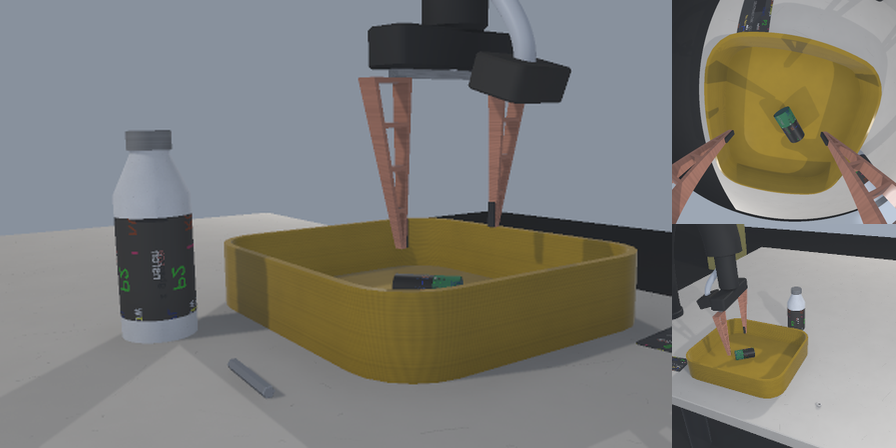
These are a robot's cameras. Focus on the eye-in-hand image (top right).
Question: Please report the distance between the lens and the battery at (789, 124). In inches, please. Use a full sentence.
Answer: The battery at (789, 124) appears at a camera distance of 5.5 inches.

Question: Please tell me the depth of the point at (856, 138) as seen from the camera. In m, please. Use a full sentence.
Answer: Relative to the camera, the point at (856, 138) sits at a depth of 0.137 metres.

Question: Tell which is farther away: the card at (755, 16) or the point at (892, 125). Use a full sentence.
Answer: Of the pair the card at (755, 16) and the point at (892, 125), the one farther out is the point at (892, 125).

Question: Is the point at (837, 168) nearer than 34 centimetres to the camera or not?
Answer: yes

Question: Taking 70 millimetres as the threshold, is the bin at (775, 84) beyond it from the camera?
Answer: yes

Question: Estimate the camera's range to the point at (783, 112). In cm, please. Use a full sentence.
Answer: The point at (783, 112) appears at a camera distance of 13.7 centimetres.

